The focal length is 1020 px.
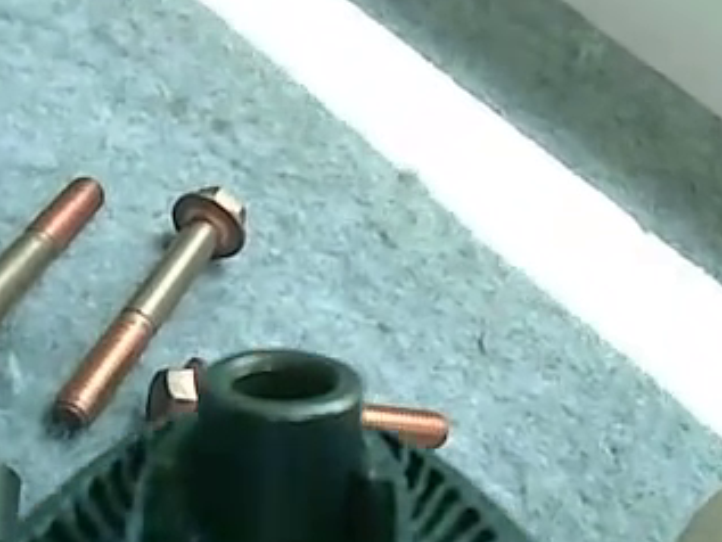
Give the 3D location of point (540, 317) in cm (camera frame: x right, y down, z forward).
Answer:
(5.4, 1.4, 31.3)

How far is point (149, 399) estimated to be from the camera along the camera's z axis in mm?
229

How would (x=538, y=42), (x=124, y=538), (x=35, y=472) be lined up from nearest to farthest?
1. (x=124, y=538)
2. (x=35, y=472)
3. (x=538, y=42)

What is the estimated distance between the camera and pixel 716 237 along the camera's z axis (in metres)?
0.385

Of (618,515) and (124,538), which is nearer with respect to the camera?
(124,538)

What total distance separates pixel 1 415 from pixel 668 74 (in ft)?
1.109

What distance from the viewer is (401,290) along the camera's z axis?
29.4cm

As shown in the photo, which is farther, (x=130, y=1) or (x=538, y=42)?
(x=538, y=42)

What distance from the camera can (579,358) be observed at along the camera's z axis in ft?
1.011

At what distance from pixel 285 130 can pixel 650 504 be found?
0.152m

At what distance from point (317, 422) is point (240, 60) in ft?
0.779

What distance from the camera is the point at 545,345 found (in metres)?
0.305

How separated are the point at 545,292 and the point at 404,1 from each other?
0.145 m

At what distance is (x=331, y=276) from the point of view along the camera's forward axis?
0.938 feet

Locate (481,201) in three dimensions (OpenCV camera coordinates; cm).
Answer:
(4.0, -2.3, 33.8)

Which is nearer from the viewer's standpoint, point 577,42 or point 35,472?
point 35,472

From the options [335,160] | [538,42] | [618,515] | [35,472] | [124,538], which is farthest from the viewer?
[538,42]

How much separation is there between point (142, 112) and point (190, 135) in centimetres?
1.5

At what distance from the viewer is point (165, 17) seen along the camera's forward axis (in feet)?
1.086

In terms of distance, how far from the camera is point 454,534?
0.106 m

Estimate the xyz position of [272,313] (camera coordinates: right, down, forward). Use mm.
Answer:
(-23, 11, 268)

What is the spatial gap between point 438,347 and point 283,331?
1.84 inches

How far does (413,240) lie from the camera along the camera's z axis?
311 millimetres
